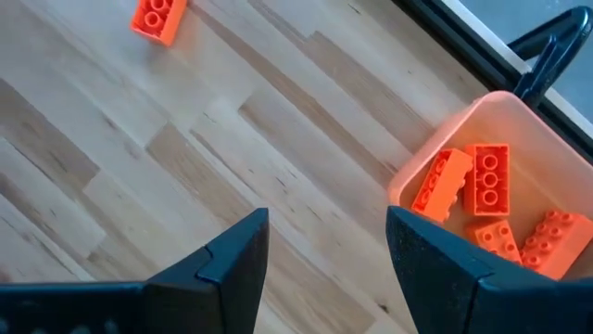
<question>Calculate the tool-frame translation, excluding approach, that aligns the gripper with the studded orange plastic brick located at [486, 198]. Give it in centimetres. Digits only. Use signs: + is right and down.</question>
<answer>[16.1, 6.9]</answer>
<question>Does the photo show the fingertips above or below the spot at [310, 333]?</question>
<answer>above</answer>
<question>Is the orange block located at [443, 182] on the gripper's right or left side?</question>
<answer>right</answer>
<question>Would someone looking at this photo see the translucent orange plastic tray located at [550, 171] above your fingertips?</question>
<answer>yes</answer>
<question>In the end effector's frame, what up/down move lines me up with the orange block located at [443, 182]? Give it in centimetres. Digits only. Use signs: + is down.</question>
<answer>5.0</answer>
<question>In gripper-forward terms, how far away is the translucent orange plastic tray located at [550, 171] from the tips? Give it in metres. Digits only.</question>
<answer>0.153</answer>
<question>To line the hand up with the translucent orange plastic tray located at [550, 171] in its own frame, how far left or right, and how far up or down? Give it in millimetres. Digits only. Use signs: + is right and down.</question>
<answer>[211, 41]</answer>
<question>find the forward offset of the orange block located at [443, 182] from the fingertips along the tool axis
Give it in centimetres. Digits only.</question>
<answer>14.9</answer>
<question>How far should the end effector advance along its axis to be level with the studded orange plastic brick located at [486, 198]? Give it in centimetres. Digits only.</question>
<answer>15.6</answer>
